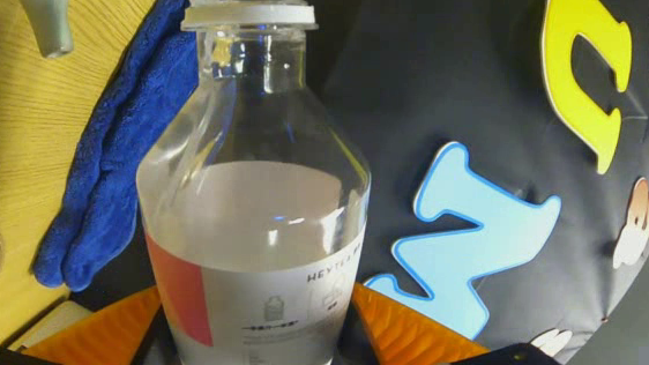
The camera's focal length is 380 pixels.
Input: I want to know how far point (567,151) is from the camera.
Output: About 19.9 inches.
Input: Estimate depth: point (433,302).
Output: About 19.9 inches.
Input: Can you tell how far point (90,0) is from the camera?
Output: About 6.4 inches.
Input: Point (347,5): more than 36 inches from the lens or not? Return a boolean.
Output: False
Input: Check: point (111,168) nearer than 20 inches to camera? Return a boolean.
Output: True
